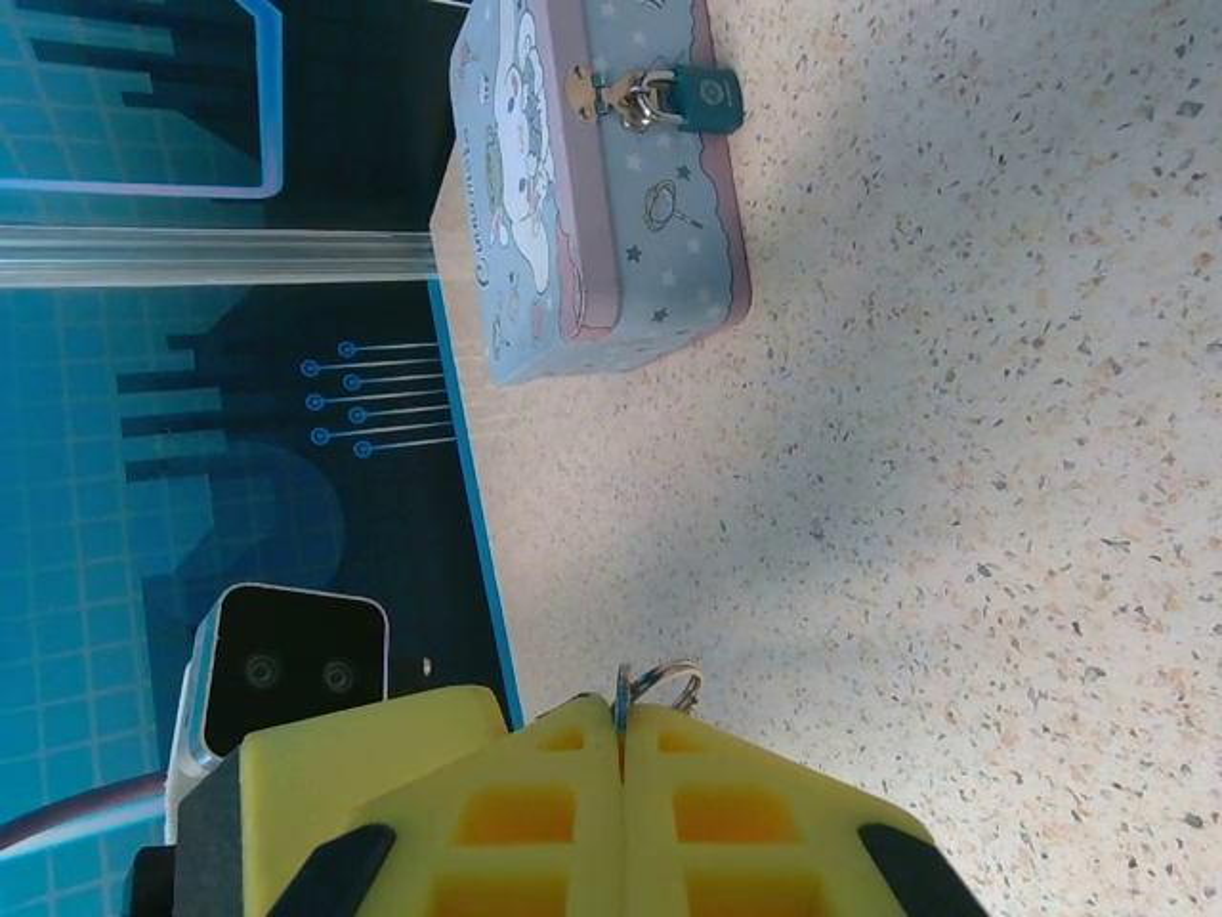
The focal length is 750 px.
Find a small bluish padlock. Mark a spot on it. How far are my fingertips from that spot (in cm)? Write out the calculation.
Where the fingertips would meet: pixel (624, 744), depth ≈ 9.3 cm
Small bluish padlock: pixel (697, 100), depth ≈ 28.5 cm
Forward = object depth − fingertip depth = 28.5 − 9.3 = 19.2 cm
Right of the fingertips ≈ 3.1 cm
Down from the fingertips ≈ -17.5 cm
Distance = √(forward² + right² + down²) = √(19.2² + 3.1² + (-17.5)²) = 26.2 cm
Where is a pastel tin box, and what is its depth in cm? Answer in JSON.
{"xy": [604, 220], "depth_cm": 27.5}
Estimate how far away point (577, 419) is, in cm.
47.9
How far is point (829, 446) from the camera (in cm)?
27.2
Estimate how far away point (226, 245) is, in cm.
73.7
